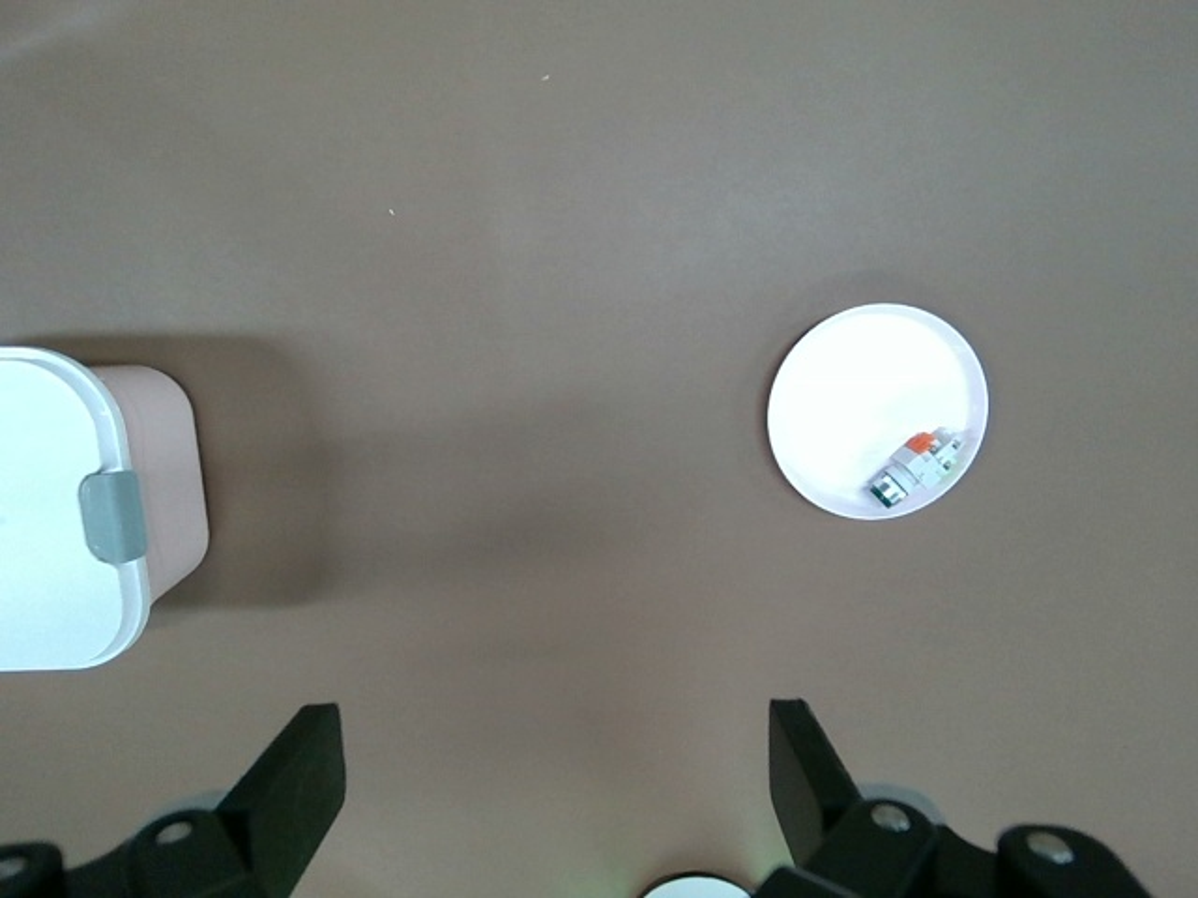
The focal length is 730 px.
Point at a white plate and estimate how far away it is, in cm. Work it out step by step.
Location: (875, 375)
Opposite edges: (768, 411), (987, 411)
Size in the image = 987 − 768 = 219 px
Real size ≈ 18.6 cm
Depth = focal length × real size / size in the image = 730 × 18.6 / 219 = 62.0 cm
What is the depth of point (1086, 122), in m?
0.575
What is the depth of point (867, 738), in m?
0.692
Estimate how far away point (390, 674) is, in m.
0.694
